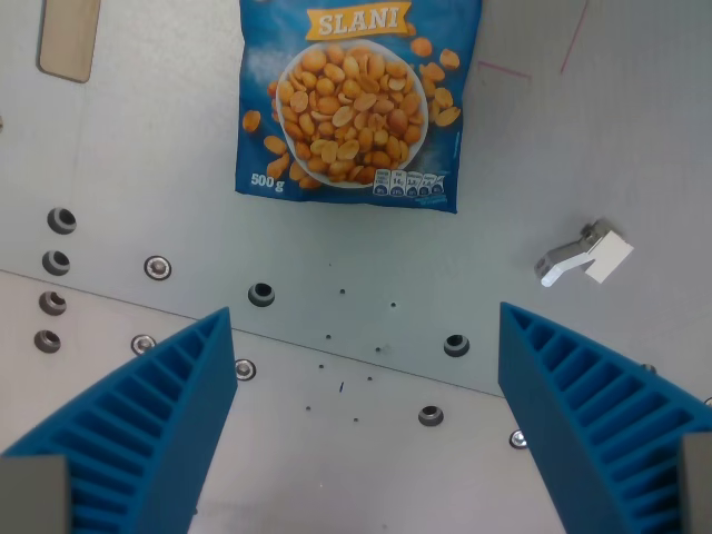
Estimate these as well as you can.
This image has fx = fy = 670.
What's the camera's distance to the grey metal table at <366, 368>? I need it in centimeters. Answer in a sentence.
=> From the lens, the grey metal table at <366, 368> is about 48.5 cm away.
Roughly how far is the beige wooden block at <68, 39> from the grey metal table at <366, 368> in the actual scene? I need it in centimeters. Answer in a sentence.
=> Measured point to point, the beige wooden block at <68, 39> and the grey metal table at <366, 368> are 28.5 cm apart.
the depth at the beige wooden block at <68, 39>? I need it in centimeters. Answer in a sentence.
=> From where the picture was taken, the beige wooden block at <68, 39> is about 39.8 cm away.
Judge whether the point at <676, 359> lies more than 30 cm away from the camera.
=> yes
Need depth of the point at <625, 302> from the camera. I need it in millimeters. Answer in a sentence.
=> In camera coordinates, the point at <625, 302> has a depth of 464 mm.
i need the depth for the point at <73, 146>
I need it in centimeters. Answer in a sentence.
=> Measured from the camera, the point at <73, 146> is 42.4 cm away.
